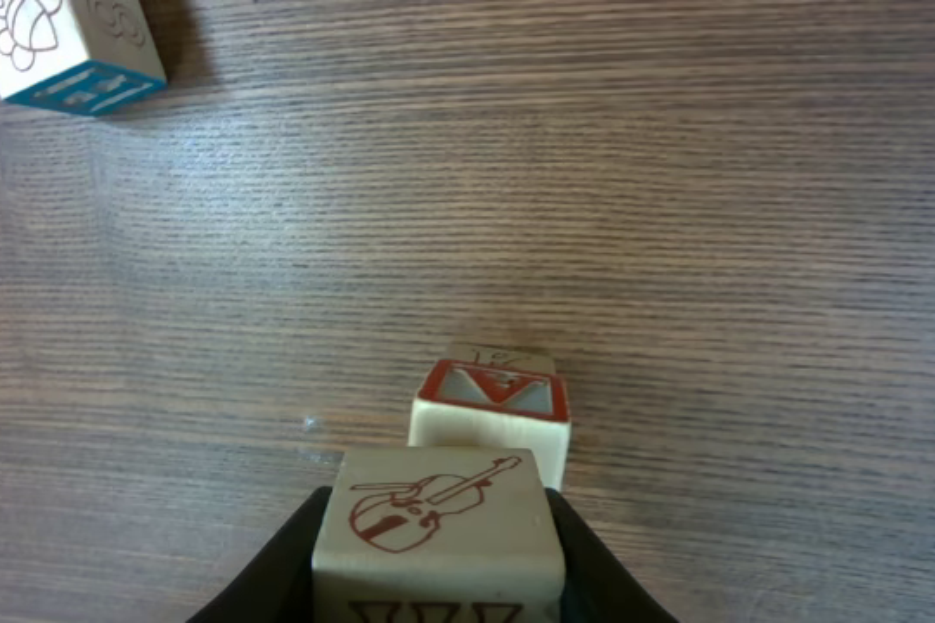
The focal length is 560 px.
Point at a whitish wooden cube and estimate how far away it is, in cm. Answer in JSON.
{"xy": [438, 544], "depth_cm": 7.4}
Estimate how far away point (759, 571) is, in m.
0.16
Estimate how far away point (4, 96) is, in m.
0.14
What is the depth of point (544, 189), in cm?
15.2
